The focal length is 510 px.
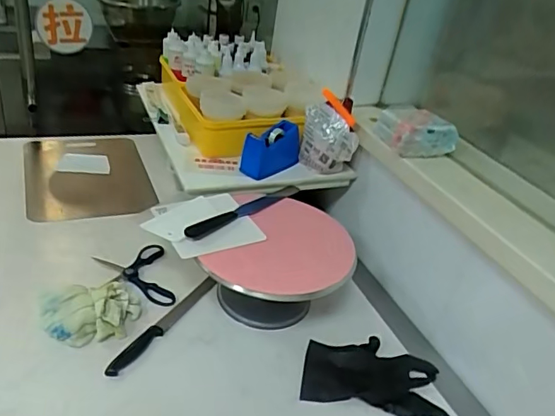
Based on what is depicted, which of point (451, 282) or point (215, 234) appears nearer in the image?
point (215, 234)

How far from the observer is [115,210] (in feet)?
3.729

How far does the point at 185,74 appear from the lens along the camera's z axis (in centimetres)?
131.8

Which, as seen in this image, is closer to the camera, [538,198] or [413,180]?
[538,198]

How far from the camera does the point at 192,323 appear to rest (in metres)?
0.874

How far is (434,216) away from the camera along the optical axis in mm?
967

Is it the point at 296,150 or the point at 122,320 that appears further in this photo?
the point at 296,150

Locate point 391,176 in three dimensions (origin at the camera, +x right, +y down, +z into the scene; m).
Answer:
(0.225, -0.062, 1.024)

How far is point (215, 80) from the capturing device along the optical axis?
115.4cm

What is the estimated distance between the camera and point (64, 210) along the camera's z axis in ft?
3.828

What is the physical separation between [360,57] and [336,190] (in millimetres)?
293

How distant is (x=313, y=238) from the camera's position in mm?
911

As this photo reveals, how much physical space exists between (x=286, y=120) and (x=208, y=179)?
208mm

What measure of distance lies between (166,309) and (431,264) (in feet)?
1.680

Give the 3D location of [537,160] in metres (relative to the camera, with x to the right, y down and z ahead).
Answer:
(0.619, -0.114, 1.260)

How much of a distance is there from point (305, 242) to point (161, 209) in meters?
0.261

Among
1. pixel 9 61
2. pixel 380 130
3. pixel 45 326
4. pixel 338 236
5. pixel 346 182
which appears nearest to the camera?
pixel 45 326

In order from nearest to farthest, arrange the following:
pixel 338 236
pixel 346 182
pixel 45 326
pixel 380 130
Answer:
pixel 45 326 < pixel 338 236 < pixel 380 130 < pixel 346 182

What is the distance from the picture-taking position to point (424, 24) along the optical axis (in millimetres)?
1096

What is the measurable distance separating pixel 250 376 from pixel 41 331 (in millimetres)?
344

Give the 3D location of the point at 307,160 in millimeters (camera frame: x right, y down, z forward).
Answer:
(63, -101, 1086)

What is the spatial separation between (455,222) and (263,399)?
458mm

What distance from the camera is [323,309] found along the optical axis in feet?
3.151
